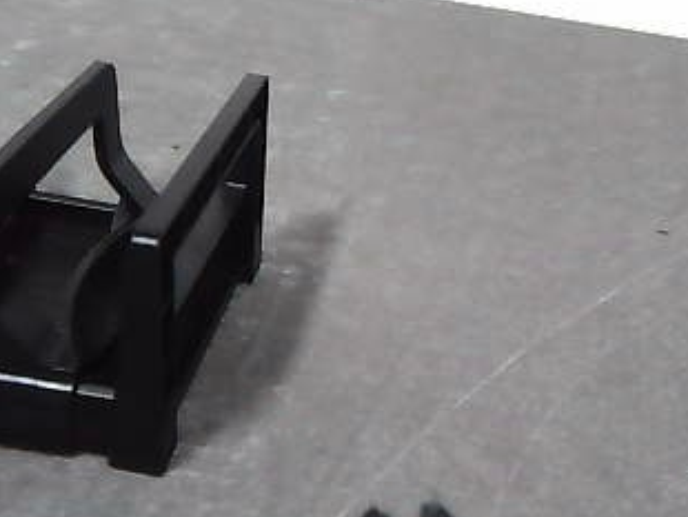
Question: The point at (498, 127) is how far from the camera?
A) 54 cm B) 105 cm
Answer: A

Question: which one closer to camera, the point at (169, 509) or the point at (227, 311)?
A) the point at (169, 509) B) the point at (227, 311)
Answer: A

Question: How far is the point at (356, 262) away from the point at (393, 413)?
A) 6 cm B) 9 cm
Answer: B

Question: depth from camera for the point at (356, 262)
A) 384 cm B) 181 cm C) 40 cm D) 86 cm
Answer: C

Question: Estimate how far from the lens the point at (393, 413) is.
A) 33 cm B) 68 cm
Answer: A

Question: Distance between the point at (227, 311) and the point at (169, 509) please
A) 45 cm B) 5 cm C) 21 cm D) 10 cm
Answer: D

